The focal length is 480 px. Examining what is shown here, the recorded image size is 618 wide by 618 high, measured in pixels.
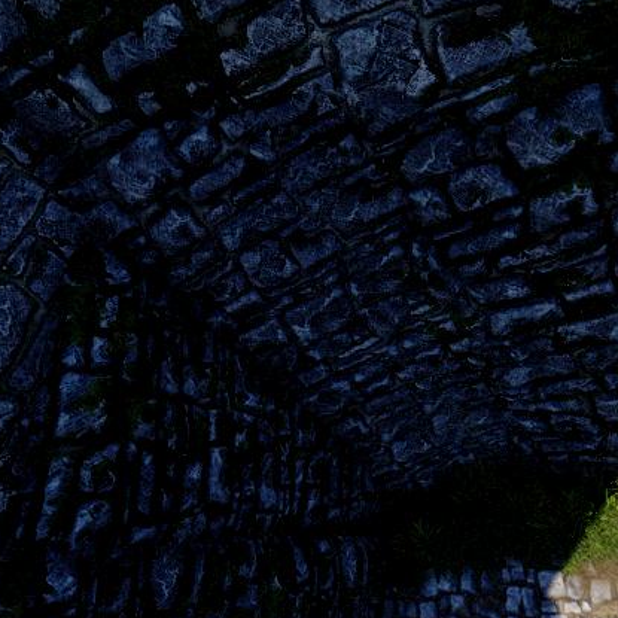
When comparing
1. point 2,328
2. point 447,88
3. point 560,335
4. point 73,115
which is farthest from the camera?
point 560,335

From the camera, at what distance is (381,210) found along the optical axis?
201 inches

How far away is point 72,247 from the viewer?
547 centimetres

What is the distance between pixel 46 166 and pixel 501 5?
4725 millimetres

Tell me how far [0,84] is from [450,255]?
16.1 ft

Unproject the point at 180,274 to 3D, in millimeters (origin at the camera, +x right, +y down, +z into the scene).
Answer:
(-1528, -409, 5871)

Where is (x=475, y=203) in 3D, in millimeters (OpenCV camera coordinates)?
(1672, -1049, 4684)

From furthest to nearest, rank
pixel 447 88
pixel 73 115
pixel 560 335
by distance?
pixel 560 335, pixel 73 115, pixel 447 88

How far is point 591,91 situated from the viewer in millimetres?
3906

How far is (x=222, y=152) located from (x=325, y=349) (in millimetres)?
2804

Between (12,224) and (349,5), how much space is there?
3796mm

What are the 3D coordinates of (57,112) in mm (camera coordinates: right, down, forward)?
(-2582, -2027, 5136)

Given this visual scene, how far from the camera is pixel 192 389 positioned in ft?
18.7

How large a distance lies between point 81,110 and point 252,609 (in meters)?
5.87

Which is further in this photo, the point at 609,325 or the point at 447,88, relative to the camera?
the point at 609,325

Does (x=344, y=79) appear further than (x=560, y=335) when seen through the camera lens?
No

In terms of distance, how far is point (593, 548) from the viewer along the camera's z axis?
6.49 metres

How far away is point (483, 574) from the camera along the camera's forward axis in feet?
23.0

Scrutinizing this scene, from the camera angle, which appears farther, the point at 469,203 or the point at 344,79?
the point at 469,203

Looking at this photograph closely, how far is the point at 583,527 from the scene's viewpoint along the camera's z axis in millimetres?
6700

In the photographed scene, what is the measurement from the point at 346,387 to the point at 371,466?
1904 mm

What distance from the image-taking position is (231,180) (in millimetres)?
5058

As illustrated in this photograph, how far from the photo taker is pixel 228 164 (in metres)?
4.99
